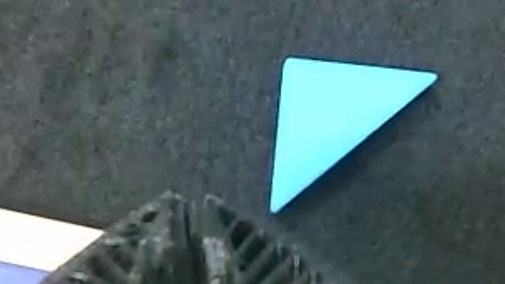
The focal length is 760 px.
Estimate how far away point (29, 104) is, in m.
0.172
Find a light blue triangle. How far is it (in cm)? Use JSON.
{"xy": [335, 122], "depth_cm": 16.5}
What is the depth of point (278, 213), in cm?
17.2
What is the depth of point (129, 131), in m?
0.172
